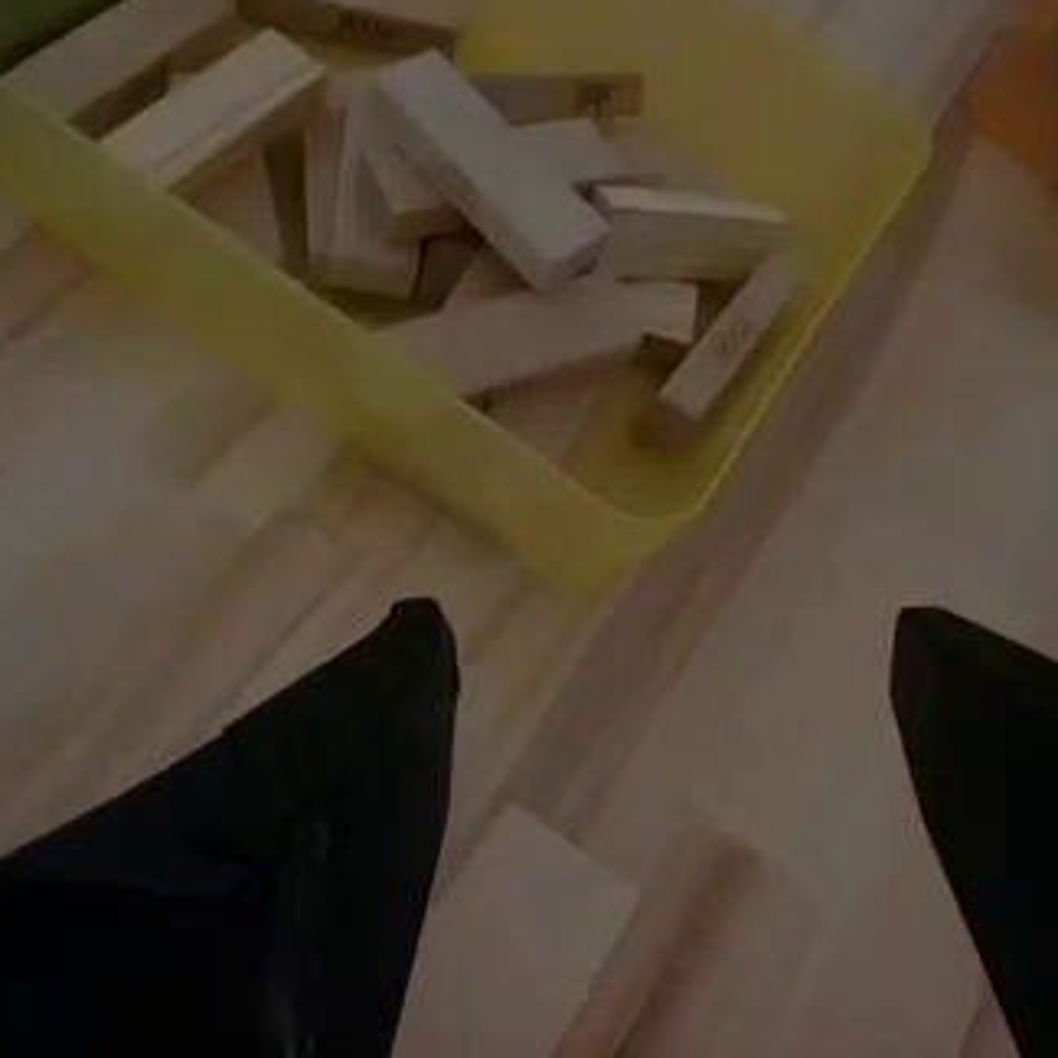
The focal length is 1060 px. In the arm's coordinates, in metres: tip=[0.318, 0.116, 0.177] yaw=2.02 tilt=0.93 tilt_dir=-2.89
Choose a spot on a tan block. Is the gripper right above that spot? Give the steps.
Tan block: at (527, 929)
Spot straight below the gripper: (450, 931)
Offset right in the image ≈ 0.019 m
Offset up in the image ≈ 0.001 m
Image right, in the arm's axes = (cos(yaw), sin(yaw)) = (cos(2.02), sin(2.02)) = (-0.434, 0.901)
Image up, in the arm's axes = (-sin(yaw), cos(yaw)) = (-0.901, -0.434)
Move = offset right * image right + offset up * image up = 0.019 * (-0.434, 0.901) + 0.001 * (-0.901, -0.434) = (-0.009, 0.017) m
Goal = tip + move = (0.318, 0.116) + (-0.009, 0.017) = (0.309, 0.133) m
Distance to move = sqrt((-0.009)^2 + 0.017^2) = 0.019 m
Lined up (within 0.02 m)? 0.019 < 0.02, so yes
